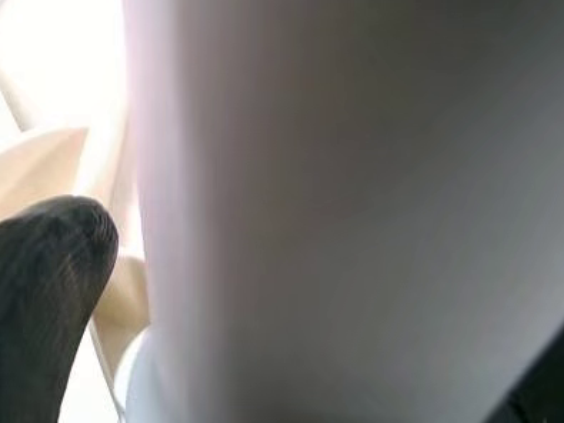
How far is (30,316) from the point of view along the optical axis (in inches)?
2.48

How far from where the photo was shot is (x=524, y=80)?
62mm

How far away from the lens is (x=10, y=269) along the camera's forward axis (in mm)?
63

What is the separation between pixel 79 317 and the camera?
7.3 cm

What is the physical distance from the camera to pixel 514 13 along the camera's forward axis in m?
0.06

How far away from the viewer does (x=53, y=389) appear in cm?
7.4

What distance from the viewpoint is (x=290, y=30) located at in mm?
64

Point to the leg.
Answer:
(343, 176)

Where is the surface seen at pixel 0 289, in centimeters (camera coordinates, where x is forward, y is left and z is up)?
(6.1, 3.1, -0.9)

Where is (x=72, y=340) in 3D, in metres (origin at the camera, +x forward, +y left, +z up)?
(0.071, 0.026, -0.016)

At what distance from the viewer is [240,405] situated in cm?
6.6

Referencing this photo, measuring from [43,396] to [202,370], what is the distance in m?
0.03
